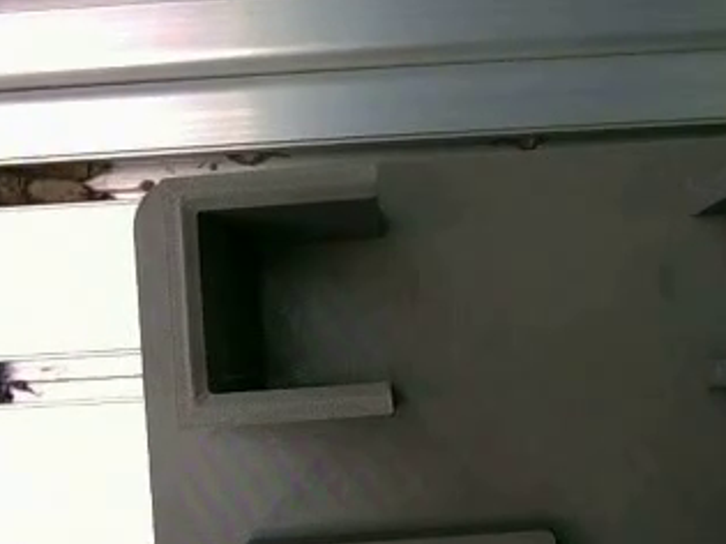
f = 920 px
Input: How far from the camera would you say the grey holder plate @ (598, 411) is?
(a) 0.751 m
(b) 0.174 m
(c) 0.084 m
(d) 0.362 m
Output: b
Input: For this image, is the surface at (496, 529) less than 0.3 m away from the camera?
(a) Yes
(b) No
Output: a
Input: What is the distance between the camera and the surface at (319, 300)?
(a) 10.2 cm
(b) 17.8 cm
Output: b
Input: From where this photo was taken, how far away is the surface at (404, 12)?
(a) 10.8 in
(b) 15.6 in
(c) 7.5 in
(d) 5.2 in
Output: c
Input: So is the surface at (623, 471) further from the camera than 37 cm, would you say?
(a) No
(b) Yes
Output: a
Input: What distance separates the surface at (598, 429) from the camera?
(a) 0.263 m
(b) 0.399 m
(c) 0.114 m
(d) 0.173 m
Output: d
